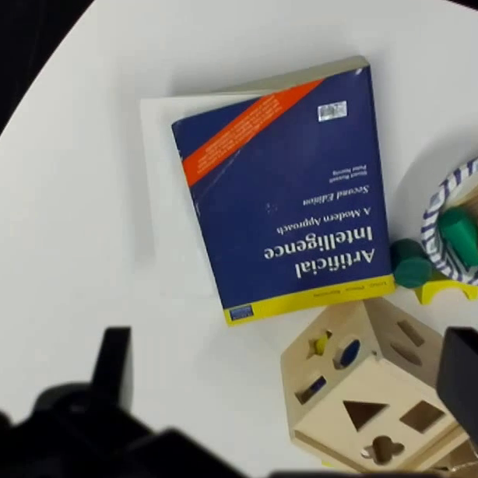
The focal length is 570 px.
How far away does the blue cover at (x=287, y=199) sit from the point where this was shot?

Roughly 0.567 meters.

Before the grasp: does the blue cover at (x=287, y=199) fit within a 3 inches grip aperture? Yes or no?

No.

